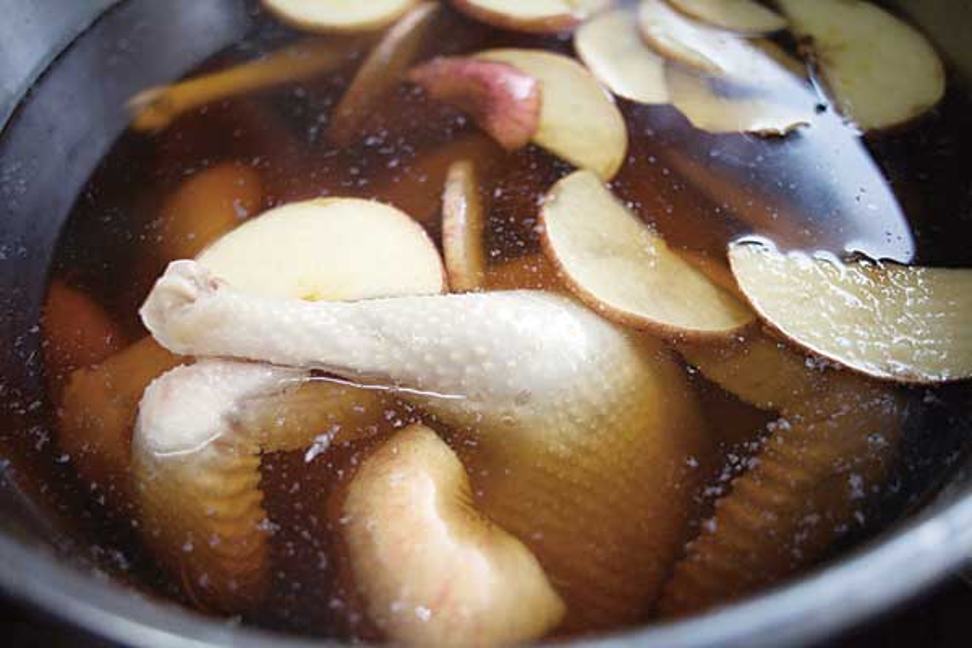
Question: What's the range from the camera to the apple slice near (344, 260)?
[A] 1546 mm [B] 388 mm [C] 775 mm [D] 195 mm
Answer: B

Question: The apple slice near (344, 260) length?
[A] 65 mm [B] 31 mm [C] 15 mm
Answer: A

